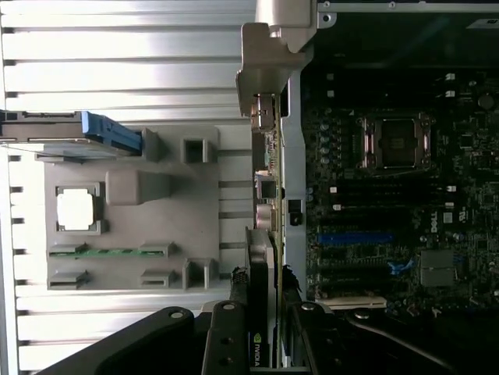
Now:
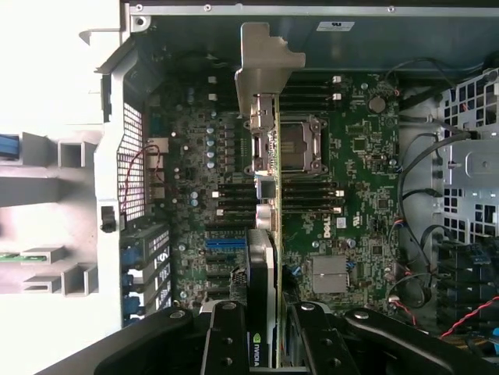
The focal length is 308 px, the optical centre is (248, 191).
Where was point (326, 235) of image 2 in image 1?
[433, 230]
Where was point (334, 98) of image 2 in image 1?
[448, 95]
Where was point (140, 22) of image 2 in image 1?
[326, 18]
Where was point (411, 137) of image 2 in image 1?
out of view
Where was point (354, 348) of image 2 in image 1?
on the gripper
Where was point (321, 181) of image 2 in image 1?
[429, 177]
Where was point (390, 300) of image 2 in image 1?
[495, 294]
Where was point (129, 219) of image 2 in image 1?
hidden
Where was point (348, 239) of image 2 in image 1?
[455, 234]
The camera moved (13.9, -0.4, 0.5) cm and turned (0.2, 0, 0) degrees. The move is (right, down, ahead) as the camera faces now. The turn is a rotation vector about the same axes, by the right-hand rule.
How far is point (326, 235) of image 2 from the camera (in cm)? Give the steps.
Match in image 1: (433, 230)
Lens distortion: small
Without the rotation = (433, 230) rotated by (-0.2, 0, 0) degrees = (433, 231)
Shift in x = 433 - 326 = 107 px
Pixels from centre = 433 - 248 = 185 px
Depth = (focal length * move right - pixels from centre * move ahead) / shift = (308 * 13.9 - 185 * 0.5) / 107 = (4281.2 - 92.5) / 107 = 4188.7 / 107 = 39.1 cm
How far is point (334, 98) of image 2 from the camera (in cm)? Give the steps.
Match in image 1: (448, 95)
Lens distortion: small
Without the rotation = (448, 95) rotated by (-0.2, 0, 0) degrees = (448, 96)
Shift in x = 448 - 334 = 114 px
Pixels from centre = 448 - 248 = 200 px
Depth = (focal length * move right - pixels from centre * move ahead) / shift = (308 * 13.9 - 200 * 0.5) / 114 = (4281.2 - 100) / 114 = 4181.2 / 114 = 36.7 cm
